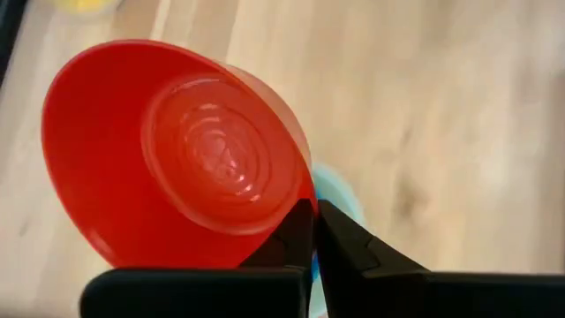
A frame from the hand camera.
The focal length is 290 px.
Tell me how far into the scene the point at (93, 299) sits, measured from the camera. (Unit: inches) 1.4
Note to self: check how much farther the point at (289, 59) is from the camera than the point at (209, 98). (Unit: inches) 8.9
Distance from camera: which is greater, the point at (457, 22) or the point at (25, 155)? point at (457, 22)
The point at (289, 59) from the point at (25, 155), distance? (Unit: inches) 12.9
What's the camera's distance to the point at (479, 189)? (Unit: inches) 14.6
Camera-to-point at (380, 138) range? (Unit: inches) 14.4
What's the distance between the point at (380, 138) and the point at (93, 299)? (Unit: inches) 14.3
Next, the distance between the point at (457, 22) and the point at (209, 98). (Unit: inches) 16.4
